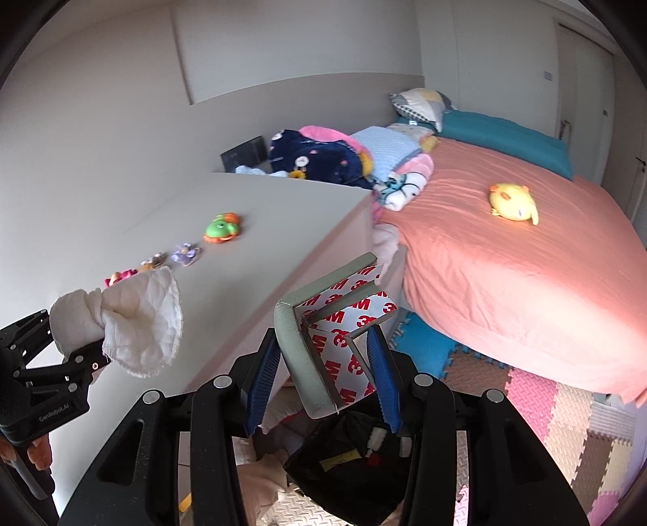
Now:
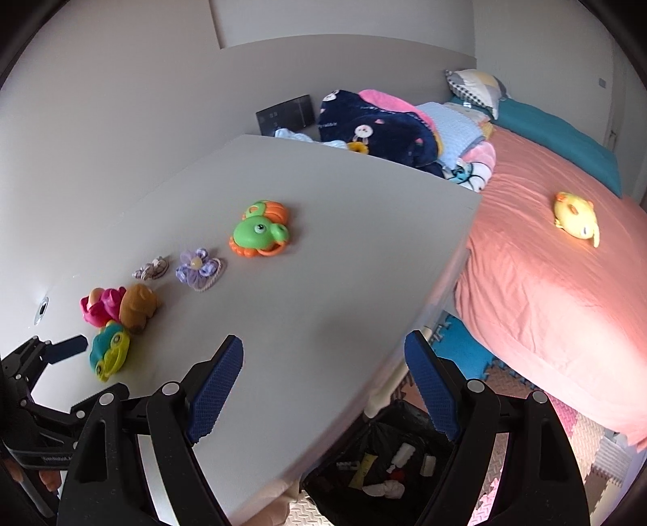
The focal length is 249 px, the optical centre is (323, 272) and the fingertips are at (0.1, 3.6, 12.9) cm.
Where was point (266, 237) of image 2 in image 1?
[224, 230]
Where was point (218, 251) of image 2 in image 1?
[197, 245]
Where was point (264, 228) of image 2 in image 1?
[223, 225]
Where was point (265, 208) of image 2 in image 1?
[224, 216]
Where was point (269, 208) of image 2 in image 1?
[227, 216]
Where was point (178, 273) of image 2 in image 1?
[173, 256]
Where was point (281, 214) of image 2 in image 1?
[234, 218]
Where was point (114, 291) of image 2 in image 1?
[130, 271]
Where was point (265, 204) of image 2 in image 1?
[225, 214]
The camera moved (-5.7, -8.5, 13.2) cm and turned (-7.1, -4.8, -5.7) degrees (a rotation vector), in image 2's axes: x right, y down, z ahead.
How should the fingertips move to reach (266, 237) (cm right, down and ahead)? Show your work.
Match in image 1: (224, 230)
Lens distortion: too large to triangulate
Depth by eye ~ 19.8 cm
Right of the camera = (x - centre x) * depth / focal length = (266 - 323) * 19.8 / 249 = -4.5 cm
Down from the camera = (y - centre y) * depth / focal length = (237 - 272) * 19.8 / 249 = -2.8 cm
From the fingertips = (right, down, depth) - fingertips = (-4.5, -2.8, 19.8) - (0.1, 3.6, 12.9) = (-4.6, -6.4, 6.9) cm
Is that point where the fingertips would close? no
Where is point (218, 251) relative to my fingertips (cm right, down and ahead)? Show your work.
Match in image 1: (197, 245)
Lens distortion: too large to triangulate
Depth by eye ~ 22.7 cm
Right of the camera ~ -10.2 cm
Down from the camera ~ -2.0 cm
From the fingertips = (right, down, depth) - fingertips = (-10.2, -2.0, 22.7) - (0.1, 3.6, 12.9) = (-10.3, -5.6, 9.8) cm
Is that point where the fingertips would close? no
